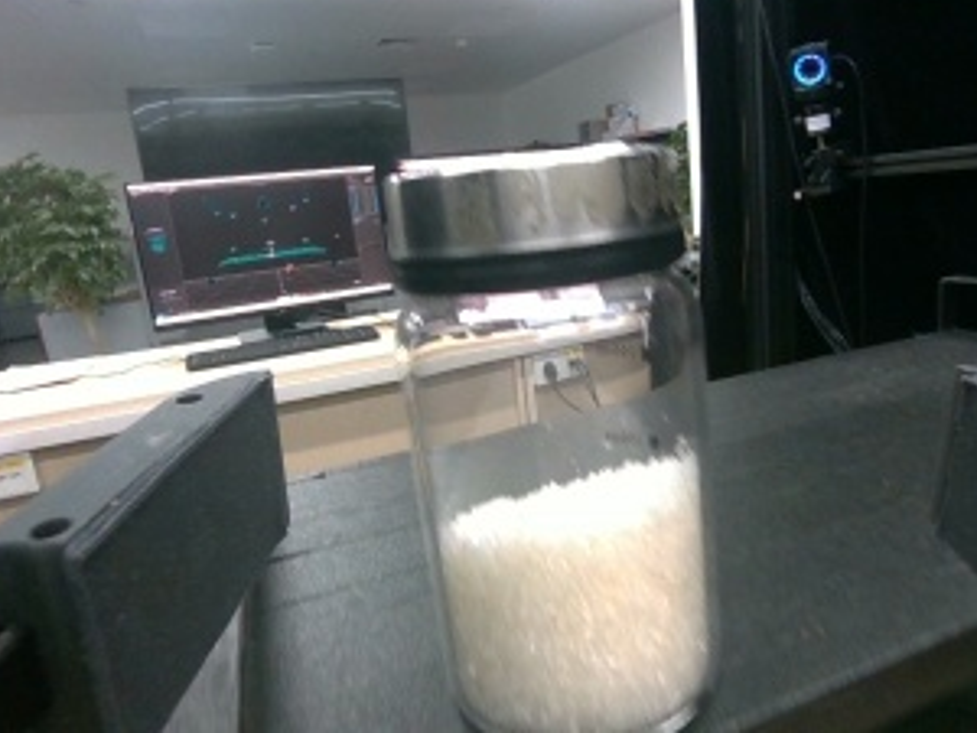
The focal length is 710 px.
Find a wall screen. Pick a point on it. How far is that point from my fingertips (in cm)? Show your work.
Where the fingertips would meet: pixel (611, 389), depth ≈ 11.4 cm
Wall screen: pixel (265, 131), depth ≈ 451.8 cm
Forward = object depth − fingertip depth = 451.8 − 11.4 = 440.4 cm
Right of the fingertips ≈ -184.1 cm
Down from the fingertips ≈ -136.0 cm
Distance = √(forward² + right² + down²) = √(440.4² + (-184.1)² + (-136.0)²) = 496.3 cm
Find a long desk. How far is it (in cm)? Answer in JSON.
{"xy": [105, 379], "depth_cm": 145.4}
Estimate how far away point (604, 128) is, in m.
4.771
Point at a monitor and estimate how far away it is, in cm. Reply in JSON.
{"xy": [262, 245], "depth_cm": 162.4}
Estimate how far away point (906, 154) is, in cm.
111.5
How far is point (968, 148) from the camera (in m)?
1.026
